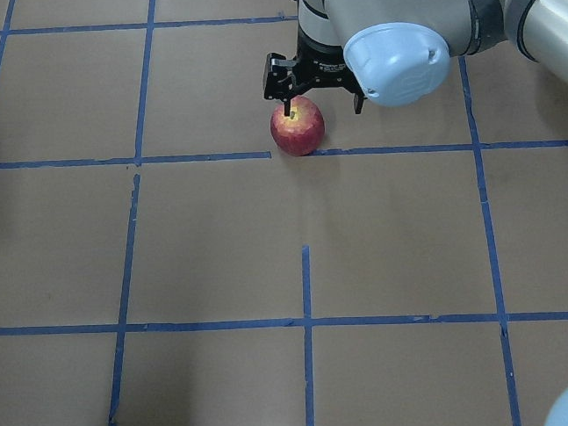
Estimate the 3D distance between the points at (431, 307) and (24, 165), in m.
0.611
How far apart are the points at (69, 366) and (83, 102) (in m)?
0.391
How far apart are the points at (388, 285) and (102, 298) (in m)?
0.378
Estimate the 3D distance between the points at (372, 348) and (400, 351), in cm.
3.5
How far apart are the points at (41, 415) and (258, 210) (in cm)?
37.2
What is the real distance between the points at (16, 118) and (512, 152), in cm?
73.9
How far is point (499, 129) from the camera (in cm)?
88.2
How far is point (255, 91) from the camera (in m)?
0.936
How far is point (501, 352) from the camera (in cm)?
75.9
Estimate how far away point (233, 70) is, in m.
0.949
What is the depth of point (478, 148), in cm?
87.3
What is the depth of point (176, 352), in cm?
77.6
